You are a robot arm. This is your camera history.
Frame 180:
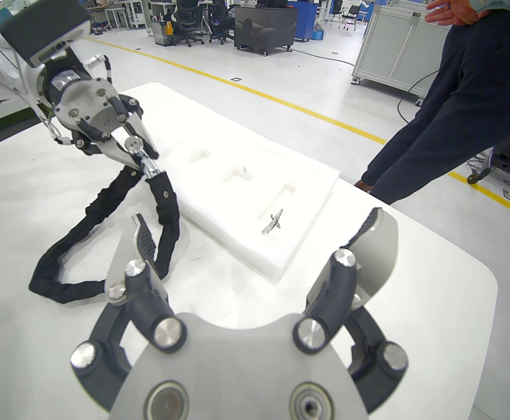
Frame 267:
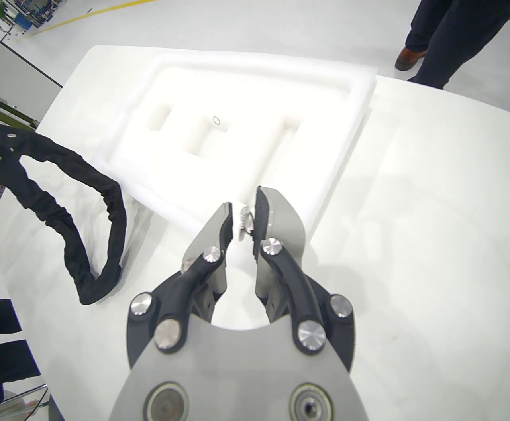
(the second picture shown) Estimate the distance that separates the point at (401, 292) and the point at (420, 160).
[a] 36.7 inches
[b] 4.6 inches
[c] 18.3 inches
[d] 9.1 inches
b
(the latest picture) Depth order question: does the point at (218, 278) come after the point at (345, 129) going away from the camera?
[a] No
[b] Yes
a
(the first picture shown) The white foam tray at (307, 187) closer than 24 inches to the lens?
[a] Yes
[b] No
a
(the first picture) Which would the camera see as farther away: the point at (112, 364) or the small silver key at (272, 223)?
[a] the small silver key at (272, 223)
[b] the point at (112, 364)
a
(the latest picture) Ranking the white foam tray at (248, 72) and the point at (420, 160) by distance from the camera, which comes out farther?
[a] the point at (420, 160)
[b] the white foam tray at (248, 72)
b
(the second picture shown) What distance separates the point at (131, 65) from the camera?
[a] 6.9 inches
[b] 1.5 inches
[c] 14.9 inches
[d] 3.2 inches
c
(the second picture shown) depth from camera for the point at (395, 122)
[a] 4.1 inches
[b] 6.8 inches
b
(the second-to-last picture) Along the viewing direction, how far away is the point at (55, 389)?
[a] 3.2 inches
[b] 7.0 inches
b
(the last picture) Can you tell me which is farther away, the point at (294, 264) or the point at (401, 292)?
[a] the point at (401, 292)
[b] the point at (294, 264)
a
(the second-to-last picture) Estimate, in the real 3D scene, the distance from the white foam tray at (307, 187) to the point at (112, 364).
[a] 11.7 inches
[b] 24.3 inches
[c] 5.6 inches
a
